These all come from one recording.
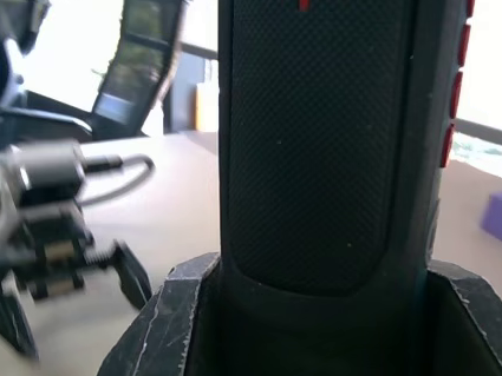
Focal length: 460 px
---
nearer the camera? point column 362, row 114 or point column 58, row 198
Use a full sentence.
Between point column 362, row 114 and point column 58, row 198, the one that comes first in depth is point column 362, row 114.
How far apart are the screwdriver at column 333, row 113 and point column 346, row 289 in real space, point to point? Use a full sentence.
The vector from the screwdriver at column 333, row 113 to point column 346, row 289 has a length of 25 mm.
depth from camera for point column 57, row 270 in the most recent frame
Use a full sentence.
The camera depth at point column 57, row 270 in the most recent frame is 327 mm.
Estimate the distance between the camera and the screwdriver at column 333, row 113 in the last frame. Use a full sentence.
The camera sees the screwdriver at column 333, row 113 in the last frame at a depth of 61 mm.
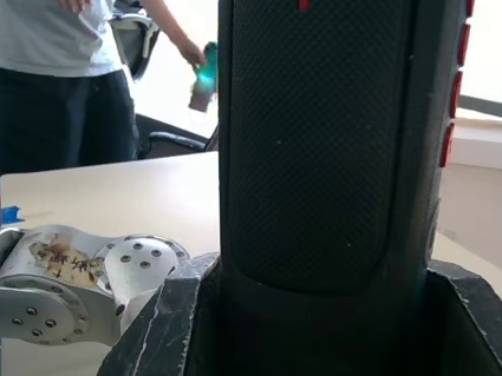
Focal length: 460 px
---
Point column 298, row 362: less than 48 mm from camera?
No
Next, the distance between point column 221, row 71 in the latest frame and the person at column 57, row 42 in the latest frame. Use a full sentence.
The segment joining point column 221, row 71 in the latest frame and the person at column 57, row 42 in the latest frame has a length of 1146 mm.
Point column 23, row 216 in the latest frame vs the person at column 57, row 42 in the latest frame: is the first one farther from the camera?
No
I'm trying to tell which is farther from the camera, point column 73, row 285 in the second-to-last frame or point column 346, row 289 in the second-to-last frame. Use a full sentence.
In terms of distance to the camera, between point column 73, row 285 in the second-to-last frame and point column 346, row 289 in the second-to-last frame the larger belongs to point column 73, row 285 in the second-to-last frame.
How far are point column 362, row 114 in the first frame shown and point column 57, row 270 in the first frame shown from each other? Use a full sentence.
Between point column 362, row 114 in the first frame shown and point column 57, row 270 in the first frame shown, the distance is 312 mm.
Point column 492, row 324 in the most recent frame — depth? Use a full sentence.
The z-distance from the camera to point column 492, row 324 in the most recent frame is 61 mm.
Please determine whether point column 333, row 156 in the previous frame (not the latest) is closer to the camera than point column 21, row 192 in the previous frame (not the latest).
Yes
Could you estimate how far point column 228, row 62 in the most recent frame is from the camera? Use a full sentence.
The camera depth at point column 228, row 62 in the most recent frame is 66 mm.
